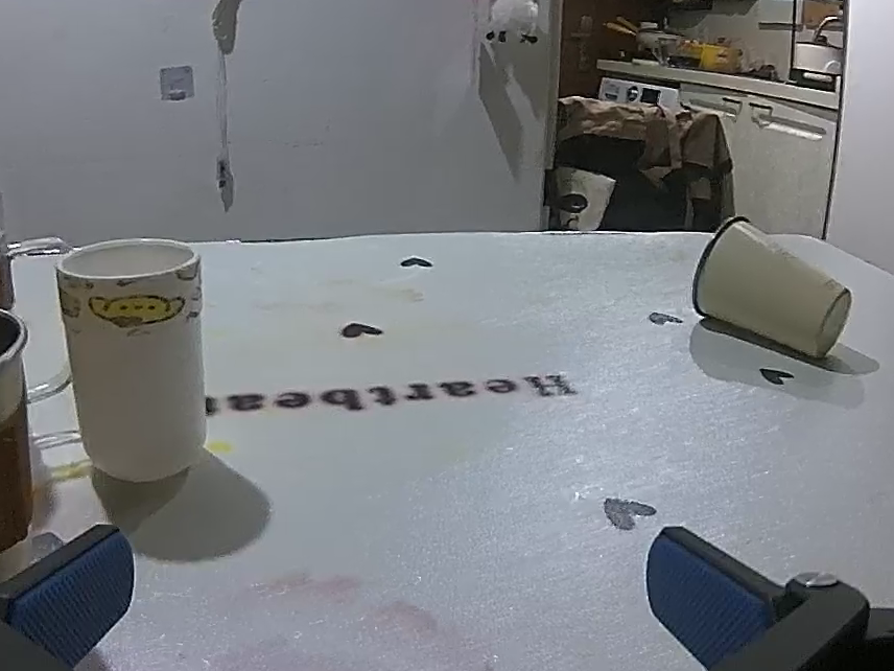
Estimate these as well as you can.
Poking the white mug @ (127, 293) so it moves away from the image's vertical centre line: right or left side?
right

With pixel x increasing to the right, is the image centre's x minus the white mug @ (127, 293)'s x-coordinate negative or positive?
positive

